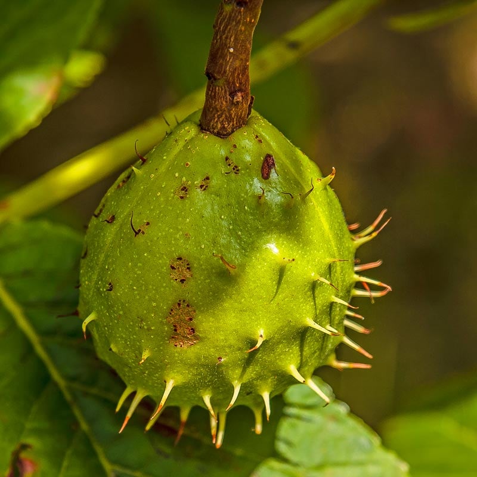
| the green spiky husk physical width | 2 in. |
